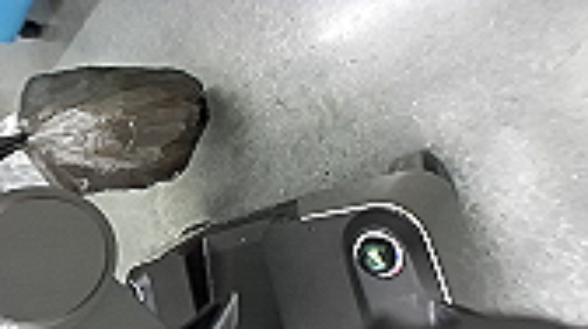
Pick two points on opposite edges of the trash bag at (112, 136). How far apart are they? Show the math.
Physical size ~ 23.7 cm
Edges: (112, 68), (112, 187)
Apparent size = 187 - 68 = 119 px
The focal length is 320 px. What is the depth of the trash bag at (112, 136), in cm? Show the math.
Distance = focal length * physical size / apparent size = 320 * 23.7 / 119 = 63.7 cm
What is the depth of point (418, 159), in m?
0.481
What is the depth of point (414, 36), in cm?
55.0
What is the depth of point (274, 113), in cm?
72.8
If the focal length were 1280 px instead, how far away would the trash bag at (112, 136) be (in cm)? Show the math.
Distance = focal length * physical size / apparent size = 1280 * 23.7 / 119 = 254.9 cm
